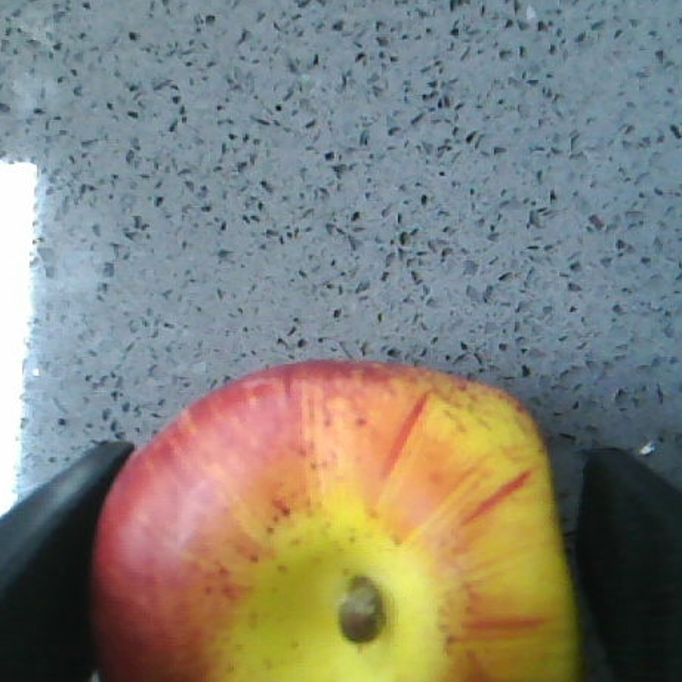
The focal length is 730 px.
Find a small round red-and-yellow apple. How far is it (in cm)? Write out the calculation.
Location: (338, 561)
Edges: (99, 527), (559, 527)
Apparent size = 559 − 99 = 460 px
Real size ≈ 5.8 cm
Distance = focal length × real size ÷ apparent size = 730 × 5.8 ÷ 460 = 9.2 cm
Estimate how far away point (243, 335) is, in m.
0.153
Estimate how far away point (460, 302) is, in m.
0.152
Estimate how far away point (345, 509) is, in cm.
8.8
